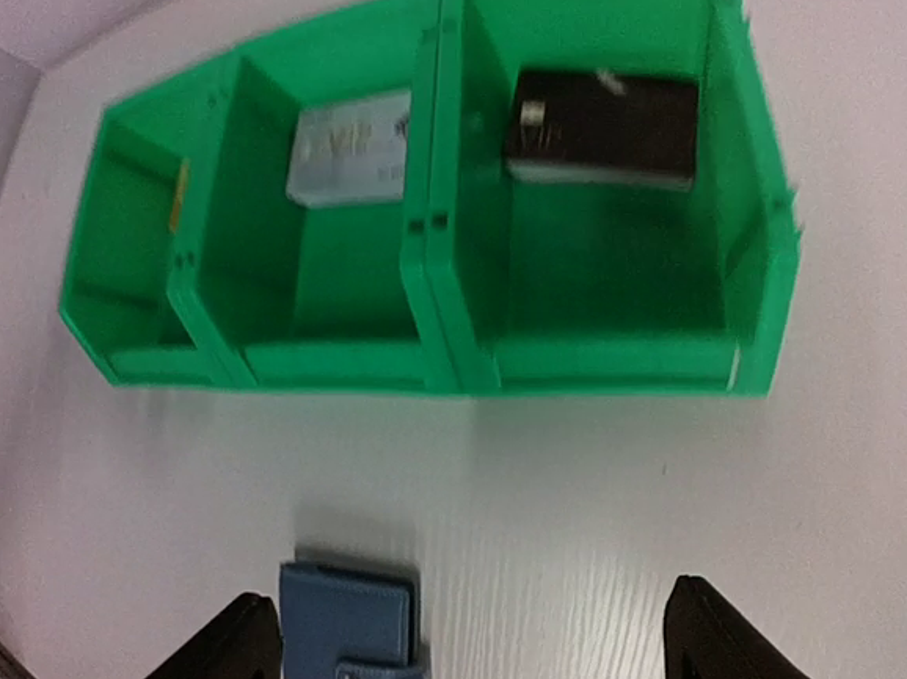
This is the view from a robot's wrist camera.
(1) If this shot were displayed unmirrored, unlike a selfie preview, is the black card at <604, 127> on the right or left of the silver-grey card at <352, 148>?
Solution: Right.
(2) Would shifting the gripper to the left, as the camera sees it, shrink its sideways misalignment with the black card at <604, 127>?
Solution: No.
